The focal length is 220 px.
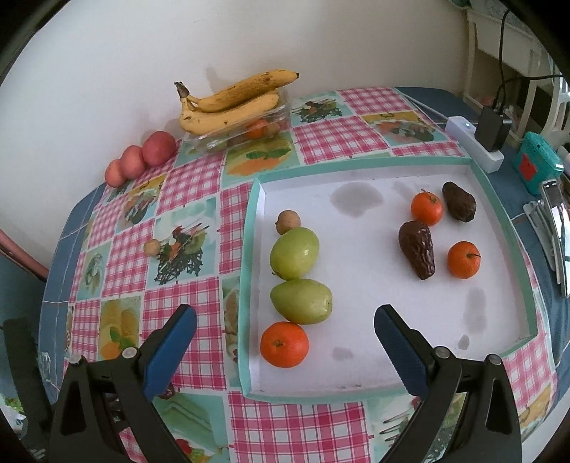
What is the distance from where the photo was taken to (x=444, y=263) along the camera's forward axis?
17.9 cm

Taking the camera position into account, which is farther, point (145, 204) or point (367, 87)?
point (367, 87)

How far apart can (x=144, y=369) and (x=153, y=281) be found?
243mm

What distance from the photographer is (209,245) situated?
0.866 ft

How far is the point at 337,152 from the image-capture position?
0.915 ft

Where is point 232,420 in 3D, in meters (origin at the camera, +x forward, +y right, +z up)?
(0.158, -0.051, -0.171)

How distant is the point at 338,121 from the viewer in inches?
13.10

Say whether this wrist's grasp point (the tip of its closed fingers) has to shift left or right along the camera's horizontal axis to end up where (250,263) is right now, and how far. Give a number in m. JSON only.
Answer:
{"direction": "left", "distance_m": 0.034}

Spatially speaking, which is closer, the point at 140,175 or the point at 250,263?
the point at 250,263

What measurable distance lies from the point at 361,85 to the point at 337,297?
1.555 feet

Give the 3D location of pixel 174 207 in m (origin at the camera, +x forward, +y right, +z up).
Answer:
(0.312, -0.173, 0.059)

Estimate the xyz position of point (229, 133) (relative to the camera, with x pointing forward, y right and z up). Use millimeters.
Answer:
(306, -87, 175)

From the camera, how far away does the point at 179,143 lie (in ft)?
1.450

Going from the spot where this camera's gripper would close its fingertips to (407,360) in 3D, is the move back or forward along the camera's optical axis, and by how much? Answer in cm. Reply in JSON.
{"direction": "back", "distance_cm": 6.1}

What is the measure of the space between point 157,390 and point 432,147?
38.3 centimetres

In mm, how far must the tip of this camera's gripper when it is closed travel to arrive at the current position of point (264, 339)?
56

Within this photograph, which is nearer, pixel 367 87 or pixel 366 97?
pixel 366 97

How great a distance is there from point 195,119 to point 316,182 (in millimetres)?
228

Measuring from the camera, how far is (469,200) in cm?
16.9

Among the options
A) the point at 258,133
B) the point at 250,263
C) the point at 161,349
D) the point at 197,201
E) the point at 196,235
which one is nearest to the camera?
the point at 161,349

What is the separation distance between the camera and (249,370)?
16.7 centimetres

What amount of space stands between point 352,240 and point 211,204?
0.645ft

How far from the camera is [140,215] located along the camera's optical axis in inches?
13.08

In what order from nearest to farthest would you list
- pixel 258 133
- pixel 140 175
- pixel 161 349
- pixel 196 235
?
1. pixel 161 349
2. pixel 196 235
3. pixel 258 133
4. pixel 140 175

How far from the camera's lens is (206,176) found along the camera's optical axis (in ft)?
1.072

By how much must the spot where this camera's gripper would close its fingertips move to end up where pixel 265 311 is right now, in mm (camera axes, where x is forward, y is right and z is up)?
(74, -19, -28)

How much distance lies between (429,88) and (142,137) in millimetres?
753
